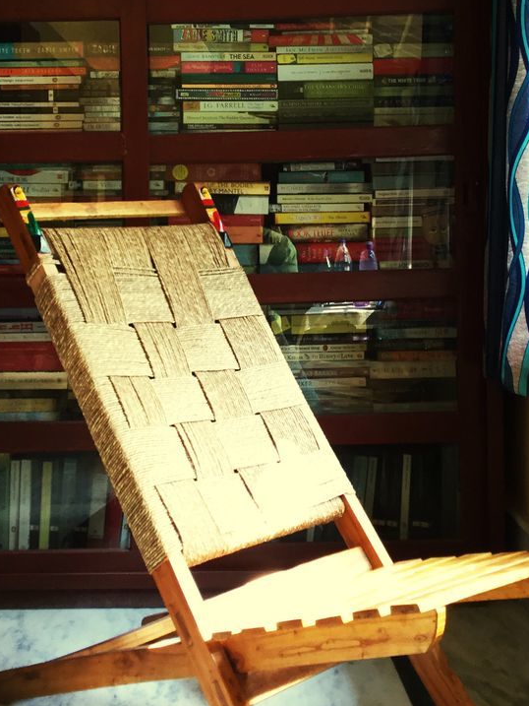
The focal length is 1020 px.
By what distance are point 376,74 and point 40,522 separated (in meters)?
1.28

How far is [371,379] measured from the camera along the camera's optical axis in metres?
2.38

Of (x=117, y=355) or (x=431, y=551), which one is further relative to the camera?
(x=431, y=551)

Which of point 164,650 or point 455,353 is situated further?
point 455,353

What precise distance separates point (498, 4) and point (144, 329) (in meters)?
0.98

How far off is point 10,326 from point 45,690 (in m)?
0.81

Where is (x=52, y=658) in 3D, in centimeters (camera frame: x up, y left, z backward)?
(-62, 43, -212)

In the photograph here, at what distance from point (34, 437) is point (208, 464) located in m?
0.71

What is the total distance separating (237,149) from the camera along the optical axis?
2220 mm

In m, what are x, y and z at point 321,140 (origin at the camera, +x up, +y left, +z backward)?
(0.47, -0.13, -2.23)

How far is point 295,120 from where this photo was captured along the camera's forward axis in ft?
7.41

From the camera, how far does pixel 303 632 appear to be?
1317 mm

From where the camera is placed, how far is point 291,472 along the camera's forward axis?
1.79 m

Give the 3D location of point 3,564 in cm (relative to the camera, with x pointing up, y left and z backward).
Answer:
(-47, 59, -231)

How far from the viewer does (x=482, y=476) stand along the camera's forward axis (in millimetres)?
2363

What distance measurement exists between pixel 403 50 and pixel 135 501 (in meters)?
1.23

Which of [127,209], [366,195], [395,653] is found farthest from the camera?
[366,195]

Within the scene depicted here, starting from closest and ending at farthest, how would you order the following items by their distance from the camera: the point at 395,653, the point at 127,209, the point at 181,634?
the point at 395,653 < the point at 181,634 < the point at 127,209

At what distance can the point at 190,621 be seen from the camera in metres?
1.49

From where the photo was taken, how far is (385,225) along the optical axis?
2.32m

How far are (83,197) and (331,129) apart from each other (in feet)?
1.90

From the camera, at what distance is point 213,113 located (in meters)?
2.25

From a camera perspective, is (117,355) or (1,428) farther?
(1,428)
